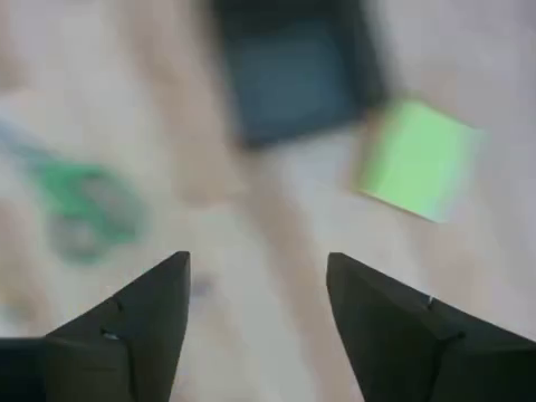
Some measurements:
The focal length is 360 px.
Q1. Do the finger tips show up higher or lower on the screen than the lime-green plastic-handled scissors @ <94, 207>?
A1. lower

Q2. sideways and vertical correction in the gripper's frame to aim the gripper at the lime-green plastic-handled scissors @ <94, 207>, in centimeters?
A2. left by 11.7 cm / down by 5.0 cm

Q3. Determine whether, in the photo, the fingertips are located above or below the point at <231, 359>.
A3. above

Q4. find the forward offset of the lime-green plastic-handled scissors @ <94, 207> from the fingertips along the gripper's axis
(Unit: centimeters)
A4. ~17.6 cm

